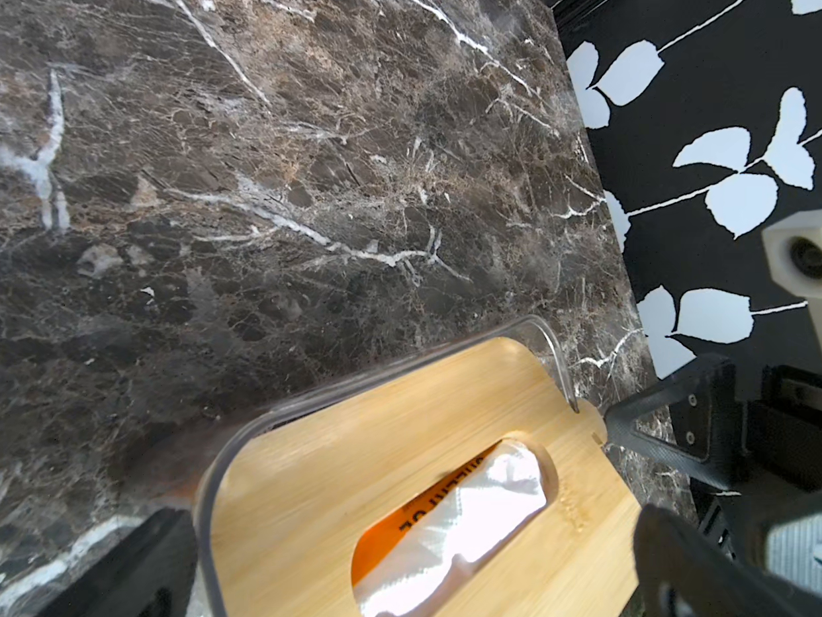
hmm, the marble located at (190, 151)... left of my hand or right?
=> left
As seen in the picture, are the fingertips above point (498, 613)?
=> yes
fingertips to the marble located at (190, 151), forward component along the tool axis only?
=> roughly 175 mm
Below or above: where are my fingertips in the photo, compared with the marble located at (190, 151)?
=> below
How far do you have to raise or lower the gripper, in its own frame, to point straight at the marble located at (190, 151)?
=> 37 mm up
